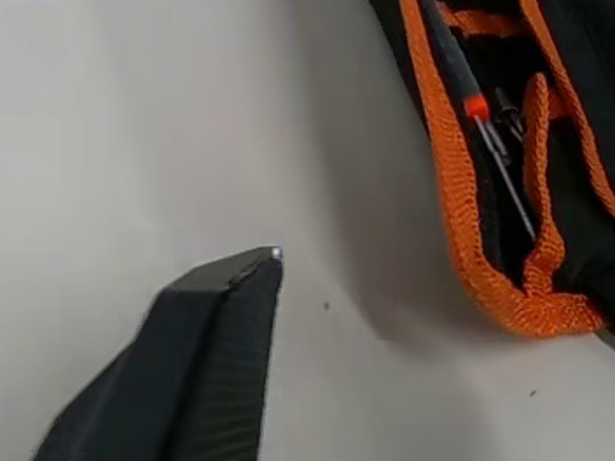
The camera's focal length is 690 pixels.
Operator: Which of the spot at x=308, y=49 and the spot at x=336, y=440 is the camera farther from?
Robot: The spot at x=308, y=49.
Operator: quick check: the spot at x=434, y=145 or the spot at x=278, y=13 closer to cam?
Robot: The spot at x=434, y=145.
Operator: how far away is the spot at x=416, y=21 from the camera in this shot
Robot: 14.9 centimetres.
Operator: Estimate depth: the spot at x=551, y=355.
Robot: 13.8 centimetres.
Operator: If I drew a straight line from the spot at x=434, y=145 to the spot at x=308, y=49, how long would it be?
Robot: 5.2 centimetres.
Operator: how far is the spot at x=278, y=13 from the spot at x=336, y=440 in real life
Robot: 10.9 centimetres.
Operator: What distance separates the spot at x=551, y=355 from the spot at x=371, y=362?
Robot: 4.1 centimetres.
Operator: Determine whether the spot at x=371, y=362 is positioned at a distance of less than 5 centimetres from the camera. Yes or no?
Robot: No.
